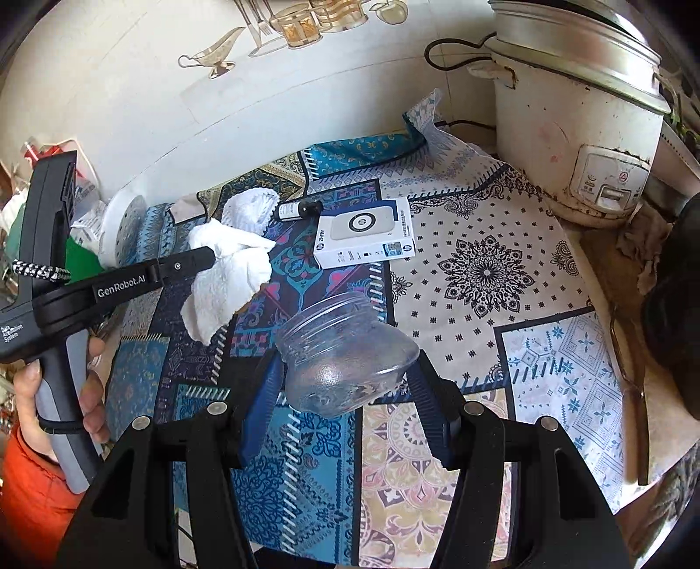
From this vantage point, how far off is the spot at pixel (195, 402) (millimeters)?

280mm

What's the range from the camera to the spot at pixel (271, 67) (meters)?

0.305m

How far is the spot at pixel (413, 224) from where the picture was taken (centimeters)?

32.7cm

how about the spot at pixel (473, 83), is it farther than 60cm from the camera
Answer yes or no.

no

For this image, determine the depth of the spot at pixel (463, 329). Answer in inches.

9.3in

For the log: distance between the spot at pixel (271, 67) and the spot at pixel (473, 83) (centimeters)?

31.9cm

